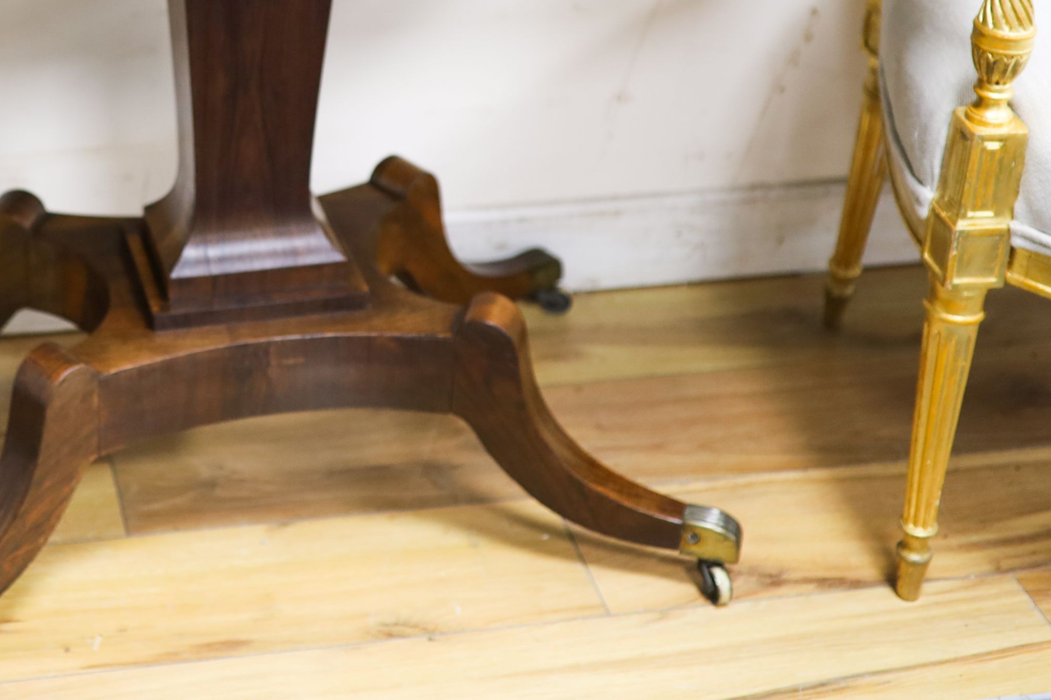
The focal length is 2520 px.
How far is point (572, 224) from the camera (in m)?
2.142
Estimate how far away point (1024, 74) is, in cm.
164.7
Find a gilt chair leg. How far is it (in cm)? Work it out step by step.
Position in the image: (935, 424)
Edges: (907, 598), (956, 290)
Span in pixels = √((956 − 907)² + (598 − 290)²) = 312 px
True span ≈ 21.3 cm
Depth = focal length × true span ÷ span in pixels = 2520 × 21.3 ÷ 312 = 172.0 cm
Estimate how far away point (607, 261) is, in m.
2.164
